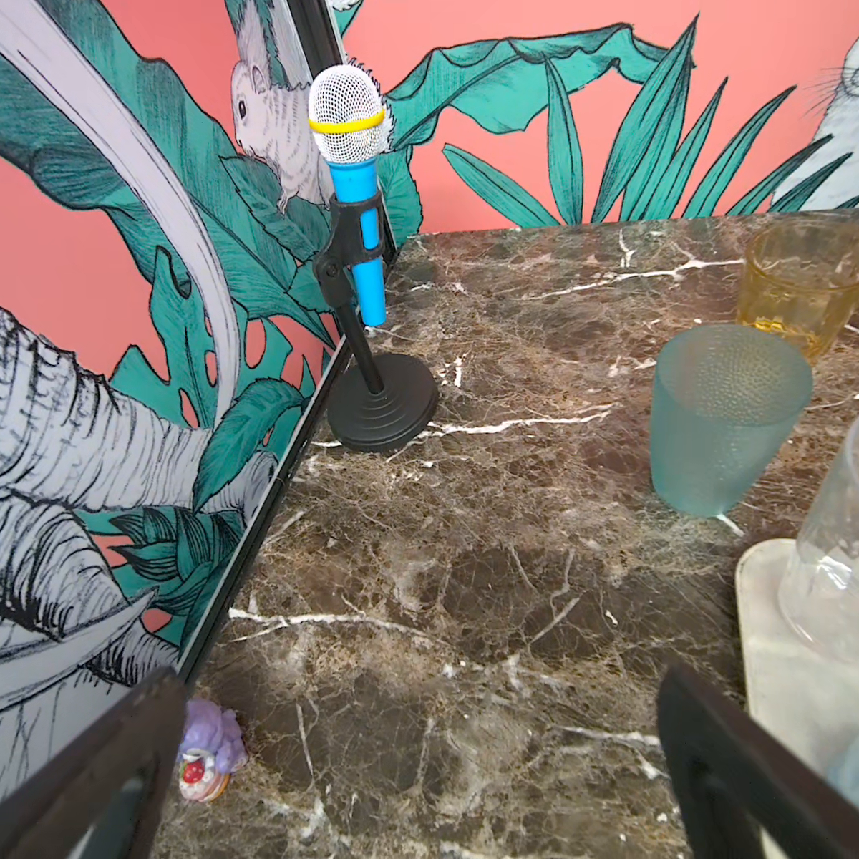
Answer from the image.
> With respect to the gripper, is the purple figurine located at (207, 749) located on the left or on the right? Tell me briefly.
Left, that's it.
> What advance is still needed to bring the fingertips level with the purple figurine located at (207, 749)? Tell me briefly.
It's 4.7 in.
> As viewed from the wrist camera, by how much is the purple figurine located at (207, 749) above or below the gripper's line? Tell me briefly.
Go 8.5 in down.
